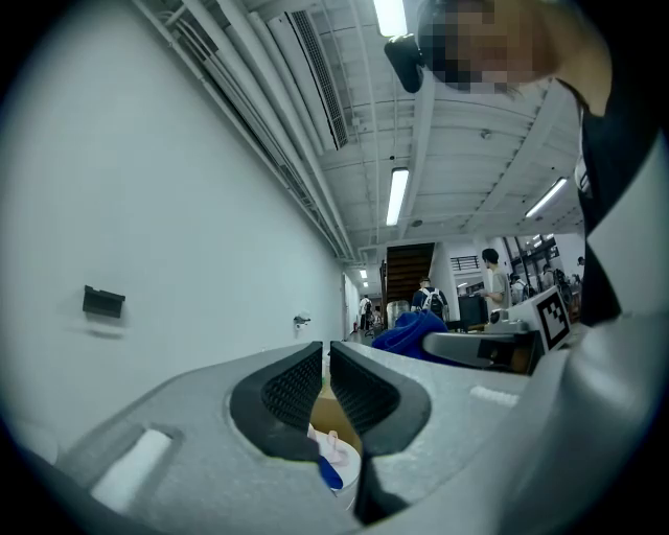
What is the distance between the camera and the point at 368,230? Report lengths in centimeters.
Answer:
338.7 cm
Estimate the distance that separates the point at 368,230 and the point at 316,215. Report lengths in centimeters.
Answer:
137.5 cm
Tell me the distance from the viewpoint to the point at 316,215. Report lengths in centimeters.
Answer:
253.2 cm
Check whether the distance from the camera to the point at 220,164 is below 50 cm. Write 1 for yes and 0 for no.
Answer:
0
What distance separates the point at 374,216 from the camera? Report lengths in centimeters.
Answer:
292.6 cm
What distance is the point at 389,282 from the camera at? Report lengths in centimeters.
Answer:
432.0 cm
